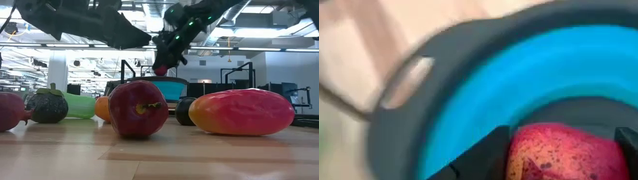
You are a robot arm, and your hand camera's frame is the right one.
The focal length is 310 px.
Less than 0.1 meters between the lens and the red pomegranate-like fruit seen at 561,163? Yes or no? yes
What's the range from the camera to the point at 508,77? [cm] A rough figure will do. approximately 19 centimeters
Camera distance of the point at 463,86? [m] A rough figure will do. approximately 0.18 meters
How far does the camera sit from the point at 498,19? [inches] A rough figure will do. approximately 7 inches
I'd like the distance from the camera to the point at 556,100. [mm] approximately 212 millimeters
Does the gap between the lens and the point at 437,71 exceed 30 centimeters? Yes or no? no
